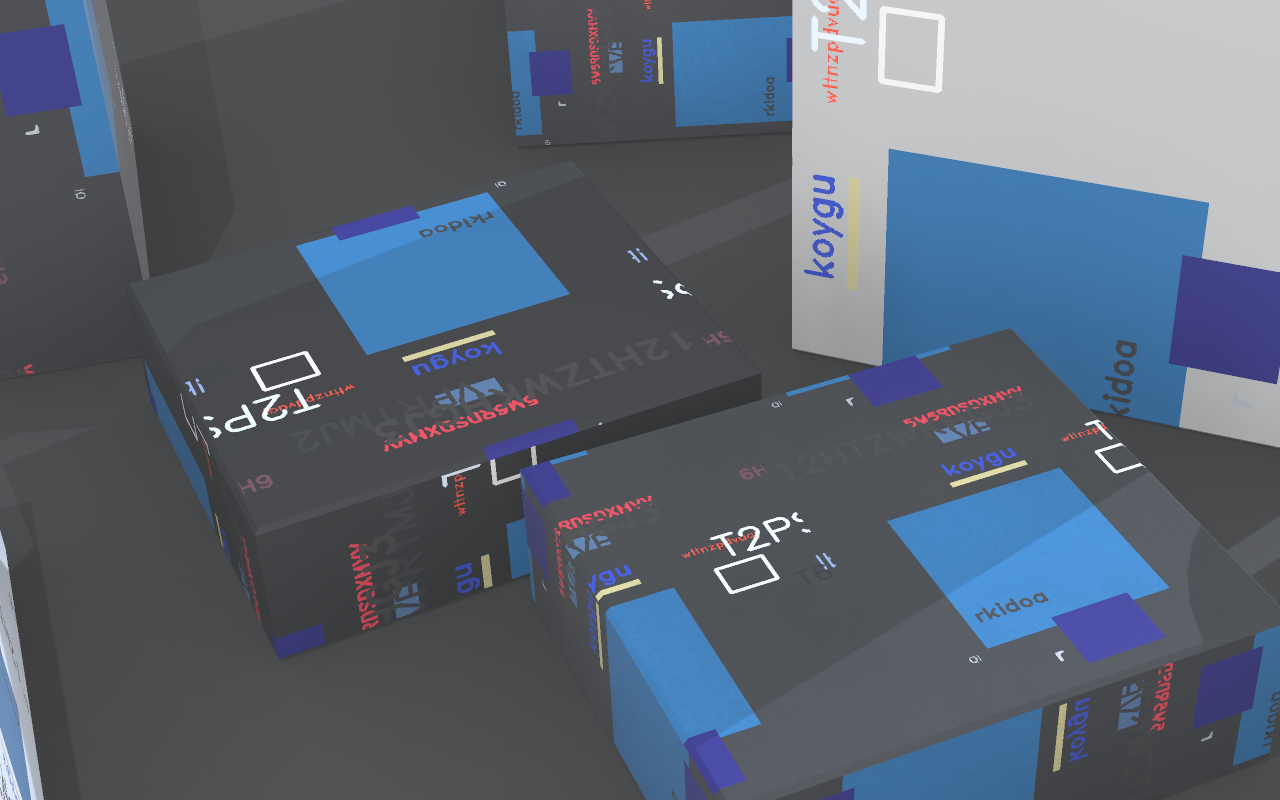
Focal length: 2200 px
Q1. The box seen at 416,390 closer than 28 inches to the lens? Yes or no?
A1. Yes.

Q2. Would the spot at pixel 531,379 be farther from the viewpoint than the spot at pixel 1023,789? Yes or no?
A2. Yes.

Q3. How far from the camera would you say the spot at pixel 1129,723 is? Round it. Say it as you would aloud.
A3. Twelve inches.

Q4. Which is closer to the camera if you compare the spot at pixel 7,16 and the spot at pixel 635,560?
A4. The spot at pixel 635,560.

